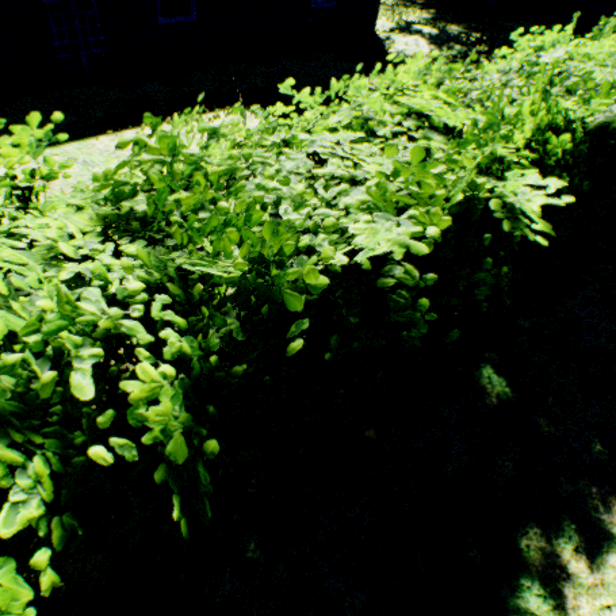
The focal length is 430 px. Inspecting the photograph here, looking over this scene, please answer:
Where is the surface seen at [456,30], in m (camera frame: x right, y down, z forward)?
(5.69, -10.70, 16.21)

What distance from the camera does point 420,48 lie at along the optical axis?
42.6 feet

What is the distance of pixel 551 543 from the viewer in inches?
136

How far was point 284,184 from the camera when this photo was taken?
6.95 ft

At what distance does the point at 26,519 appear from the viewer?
1.26m

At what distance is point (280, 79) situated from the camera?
404 inches

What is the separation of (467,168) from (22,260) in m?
2.26

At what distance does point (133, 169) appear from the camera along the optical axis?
2.65m

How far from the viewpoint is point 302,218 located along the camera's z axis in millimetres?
2034

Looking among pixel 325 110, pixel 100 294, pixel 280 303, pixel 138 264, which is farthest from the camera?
pixel 325 110

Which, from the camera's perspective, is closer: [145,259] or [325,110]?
[145,259]

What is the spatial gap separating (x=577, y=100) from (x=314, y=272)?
140 inches

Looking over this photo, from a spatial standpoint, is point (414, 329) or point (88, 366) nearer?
point (88, 366)

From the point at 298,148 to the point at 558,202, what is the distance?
67.7 inches

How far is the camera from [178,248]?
6.37ft

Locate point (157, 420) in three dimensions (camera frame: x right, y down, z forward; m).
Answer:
(-0.53, 0.38, 1.51)

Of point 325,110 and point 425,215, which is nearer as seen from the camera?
point 425,215

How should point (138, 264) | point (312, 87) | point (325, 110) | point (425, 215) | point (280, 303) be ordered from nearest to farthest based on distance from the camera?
point (138, 264)
point (280, 303)
point (425, 215)
point (325, 110)
point (312, 87)

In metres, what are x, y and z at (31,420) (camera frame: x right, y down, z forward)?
(-0.91, 0.36, 1.38)

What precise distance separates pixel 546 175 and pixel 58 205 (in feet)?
11.5

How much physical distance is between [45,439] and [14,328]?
15.2 inches

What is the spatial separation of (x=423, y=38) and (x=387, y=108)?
12381 millimetres

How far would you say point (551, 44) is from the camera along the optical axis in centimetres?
562
